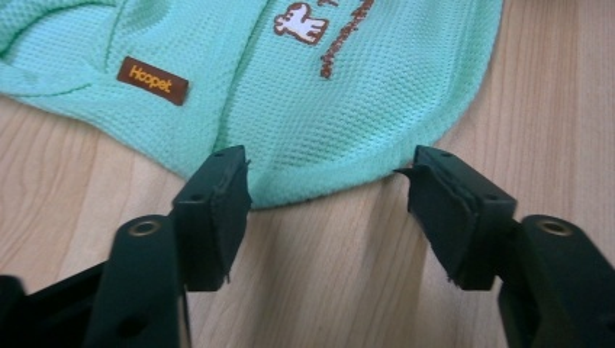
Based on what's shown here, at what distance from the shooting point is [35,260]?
0.345 ft

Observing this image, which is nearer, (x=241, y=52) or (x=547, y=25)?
(x=241, y=52)

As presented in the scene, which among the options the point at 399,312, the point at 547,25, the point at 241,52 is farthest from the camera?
the point at 547,25

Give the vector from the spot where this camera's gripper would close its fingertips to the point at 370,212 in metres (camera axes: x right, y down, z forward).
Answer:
(0.012, 0.007, -0.004)

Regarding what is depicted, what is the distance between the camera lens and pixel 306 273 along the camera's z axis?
0.10 meters

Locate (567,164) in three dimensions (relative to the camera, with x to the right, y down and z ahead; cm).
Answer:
(9.6, -0.3, 11.4)

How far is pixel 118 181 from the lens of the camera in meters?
0.12

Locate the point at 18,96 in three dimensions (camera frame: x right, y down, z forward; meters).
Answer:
(-0.113, -0.030, 0.123)

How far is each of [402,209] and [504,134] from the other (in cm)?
5.2

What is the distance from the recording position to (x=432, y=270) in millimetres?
101

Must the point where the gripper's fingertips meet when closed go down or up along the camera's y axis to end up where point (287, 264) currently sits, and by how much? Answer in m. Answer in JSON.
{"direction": "down", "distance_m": 0.023}

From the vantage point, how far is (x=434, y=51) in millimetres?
126

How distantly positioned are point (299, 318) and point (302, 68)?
0.09 m

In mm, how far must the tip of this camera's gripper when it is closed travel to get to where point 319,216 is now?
11

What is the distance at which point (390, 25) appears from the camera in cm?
12.4

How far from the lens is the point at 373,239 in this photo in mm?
105

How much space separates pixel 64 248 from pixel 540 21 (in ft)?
0.70

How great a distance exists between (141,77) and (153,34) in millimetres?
29

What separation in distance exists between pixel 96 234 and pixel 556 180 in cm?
16.4

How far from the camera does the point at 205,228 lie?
65mm

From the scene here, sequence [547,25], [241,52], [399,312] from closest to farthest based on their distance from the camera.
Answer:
[399,312]
[241,52]
[547,25]

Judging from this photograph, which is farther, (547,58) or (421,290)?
(547,58)

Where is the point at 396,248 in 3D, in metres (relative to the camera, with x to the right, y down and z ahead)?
(0.030, 0.025, 0.104)

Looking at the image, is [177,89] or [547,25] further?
[547,25]

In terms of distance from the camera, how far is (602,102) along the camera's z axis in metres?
0.12

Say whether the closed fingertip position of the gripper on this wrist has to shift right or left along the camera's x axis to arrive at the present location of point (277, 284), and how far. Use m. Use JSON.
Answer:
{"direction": "left", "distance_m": 0.020}

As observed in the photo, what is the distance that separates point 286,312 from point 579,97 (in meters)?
0.14
